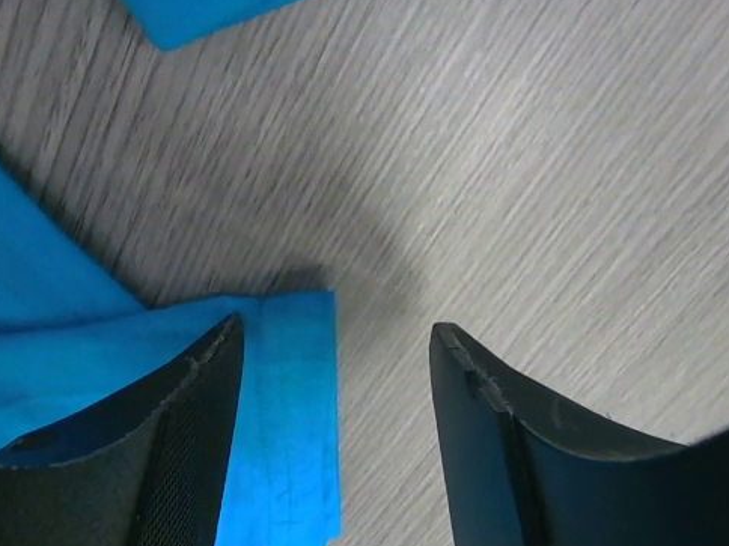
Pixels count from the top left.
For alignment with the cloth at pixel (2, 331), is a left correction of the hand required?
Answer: Yes
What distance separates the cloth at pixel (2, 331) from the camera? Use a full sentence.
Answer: The camera is separated from the cloth at pixel (2, 331) by 5.4 inches.
